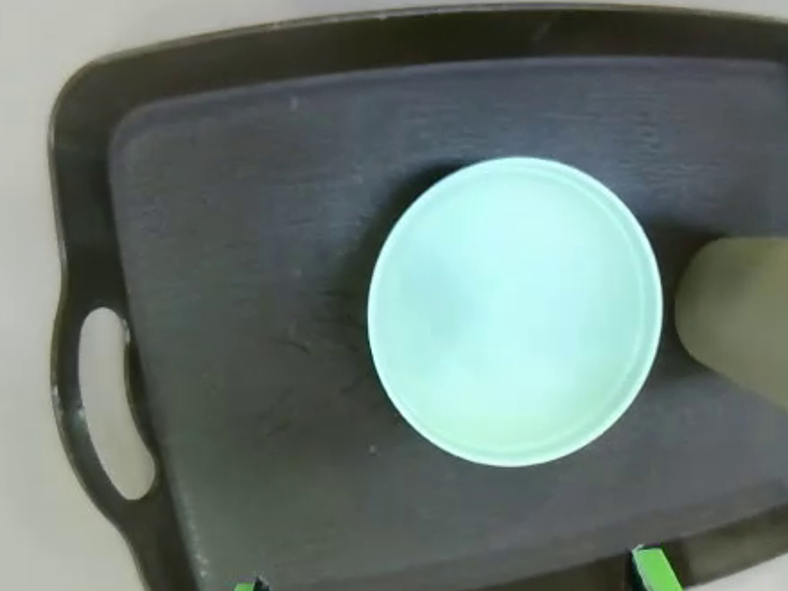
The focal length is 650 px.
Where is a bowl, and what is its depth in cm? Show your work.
Pixel: (516, 309)
Edge pixels: (515, 157), (515, 466)
Size in pixels = 466 - 157 = 309 px
True size ~ 12.7 cm
Depth = focal length * true size / size in pixels = 650 * 12.7 / 309 = 26.7 cm
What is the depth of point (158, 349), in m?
0.26
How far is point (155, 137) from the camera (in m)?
0.24
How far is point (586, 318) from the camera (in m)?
0.27
